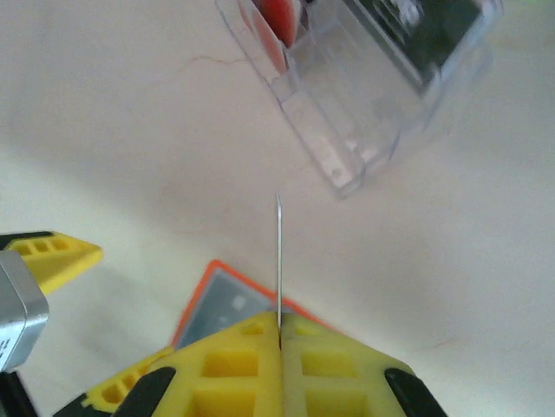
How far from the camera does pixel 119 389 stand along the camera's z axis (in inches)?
7.48

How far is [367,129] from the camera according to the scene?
0.265 metres

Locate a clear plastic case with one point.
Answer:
(347, 113)

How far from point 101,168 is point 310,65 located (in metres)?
0.235

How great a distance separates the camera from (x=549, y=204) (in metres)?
0.222

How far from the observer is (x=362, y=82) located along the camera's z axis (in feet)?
0.871

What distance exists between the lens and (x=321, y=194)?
0.273m

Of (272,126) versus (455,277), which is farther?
(272,126)

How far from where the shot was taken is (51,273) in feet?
0.803

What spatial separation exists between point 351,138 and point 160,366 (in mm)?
235

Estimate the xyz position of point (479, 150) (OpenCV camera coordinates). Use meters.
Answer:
(0.143, -0.041, 0.239)

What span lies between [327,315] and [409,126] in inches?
6.16

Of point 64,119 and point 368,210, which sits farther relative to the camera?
point 64,119

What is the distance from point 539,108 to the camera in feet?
0.750

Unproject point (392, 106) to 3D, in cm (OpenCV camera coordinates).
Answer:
(8.9, -7.8, 25.9)

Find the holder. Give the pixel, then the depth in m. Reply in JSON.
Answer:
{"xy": [225, 304], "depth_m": 0.290}

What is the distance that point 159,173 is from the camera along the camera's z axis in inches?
12.88

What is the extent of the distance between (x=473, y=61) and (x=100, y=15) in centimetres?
37.8

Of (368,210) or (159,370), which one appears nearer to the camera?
(159,370)
